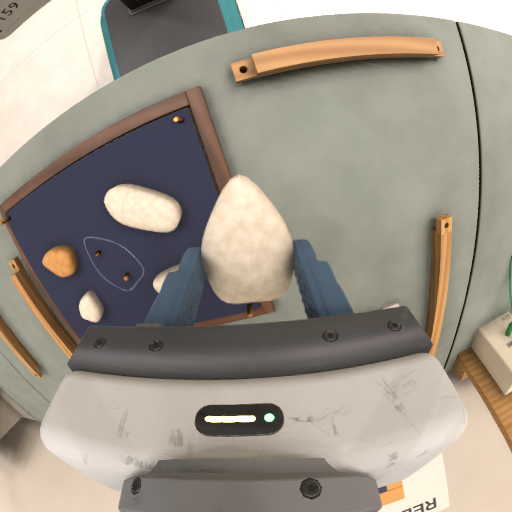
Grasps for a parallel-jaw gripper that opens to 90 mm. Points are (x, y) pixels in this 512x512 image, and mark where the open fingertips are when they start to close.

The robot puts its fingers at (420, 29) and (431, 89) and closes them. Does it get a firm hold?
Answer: No

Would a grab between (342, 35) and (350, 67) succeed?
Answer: Yes

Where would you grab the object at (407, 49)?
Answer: [[335, 32], [348, 72]]

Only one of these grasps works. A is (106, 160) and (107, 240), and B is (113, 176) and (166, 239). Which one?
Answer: B

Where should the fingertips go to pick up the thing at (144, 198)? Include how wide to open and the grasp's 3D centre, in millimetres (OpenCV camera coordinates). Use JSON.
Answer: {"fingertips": [[139, 234], [148, 176]], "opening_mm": 60, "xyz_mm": [-106, -46, 228]}

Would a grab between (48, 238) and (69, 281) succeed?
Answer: Yes

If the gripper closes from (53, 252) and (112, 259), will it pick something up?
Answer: No

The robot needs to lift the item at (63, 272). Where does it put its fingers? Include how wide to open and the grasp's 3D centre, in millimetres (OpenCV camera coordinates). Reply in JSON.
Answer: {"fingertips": [[54, 238], [67, 279]], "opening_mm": 56, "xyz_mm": [-232, 4, 250]}

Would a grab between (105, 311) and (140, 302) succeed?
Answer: No

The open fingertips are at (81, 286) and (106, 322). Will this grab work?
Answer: Yes

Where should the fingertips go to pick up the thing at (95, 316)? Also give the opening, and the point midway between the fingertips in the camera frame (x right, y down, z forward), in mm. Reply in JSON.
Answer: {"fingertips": [[76, 297], [110, 311]], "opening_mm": 52, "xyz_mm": [-205, 61, 280]}

